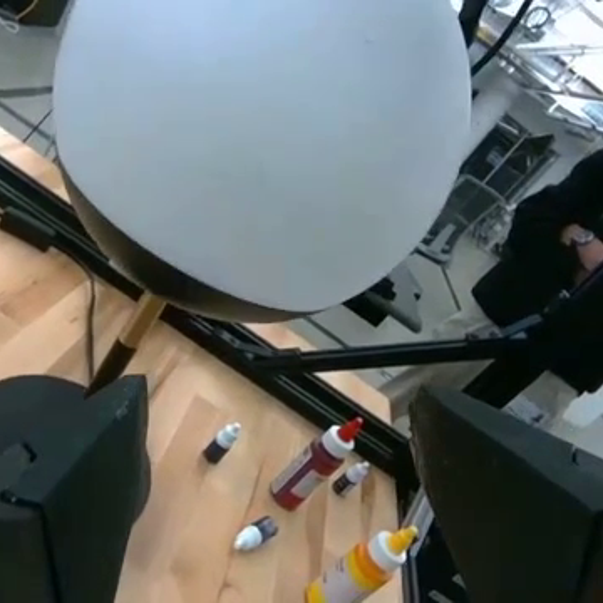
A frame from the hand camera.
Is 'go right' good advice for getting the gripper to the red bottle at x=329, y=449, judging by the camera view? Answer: yes
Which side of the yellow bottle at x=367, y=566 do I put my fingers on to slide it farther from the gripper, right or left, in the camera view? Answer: left
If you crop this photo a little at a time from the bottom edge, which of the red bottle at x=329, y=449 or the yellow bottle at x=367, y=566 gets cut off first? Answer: the yellow bottle
